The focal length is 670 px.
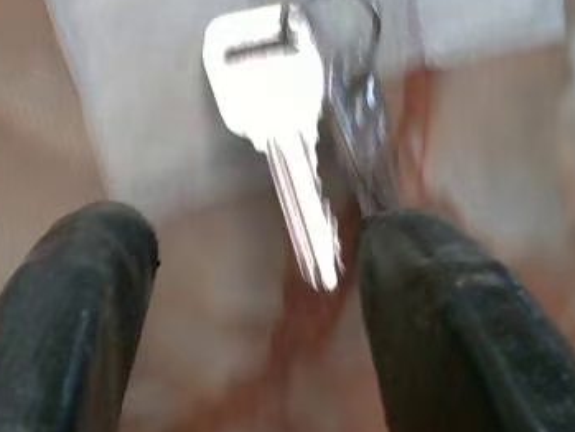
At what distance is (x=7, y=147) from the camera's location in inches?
4.46

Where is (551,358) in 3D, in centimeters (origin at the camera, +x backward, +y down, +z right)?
(-6.4, 1.3, 2.4)

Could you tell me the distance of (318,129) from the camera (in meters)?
0.13

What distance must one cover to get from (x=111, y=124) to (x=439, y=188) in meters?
0.07

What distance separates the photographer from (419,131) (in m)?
0.14

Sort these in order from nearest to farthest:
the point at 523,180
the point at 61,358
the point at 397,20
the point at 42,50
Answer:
the point at 61,358
the point at 42,50
the point at 397,20
the point at 523,180

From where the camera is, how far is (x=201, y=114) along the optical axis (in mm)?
124

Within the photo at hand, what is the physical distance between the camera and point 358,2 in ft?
0.43

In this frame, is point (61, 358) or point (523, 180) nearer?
point (61, 358)

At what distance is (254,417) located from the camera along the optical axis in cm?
14.4

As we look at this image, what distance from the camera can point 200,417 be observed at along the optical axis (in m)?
0.14

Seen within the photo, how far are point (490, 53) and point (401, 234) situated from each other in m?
0.07

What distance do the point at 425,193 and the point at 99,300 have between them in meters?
0.09

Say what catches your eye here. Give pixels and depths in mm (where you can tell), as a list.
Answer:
- wire ring (346, 23)
- silver key (279, 124): 126 mm

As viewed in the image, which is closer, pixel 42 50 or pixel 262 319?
pixel 42 50

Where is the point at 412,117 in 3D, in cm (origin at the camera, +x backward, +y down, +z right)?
(-14.1, -2.0, 2.5)

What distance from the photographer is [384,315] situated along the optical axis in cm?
9.0

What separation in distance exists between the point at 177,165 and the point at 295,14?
0.118 ft
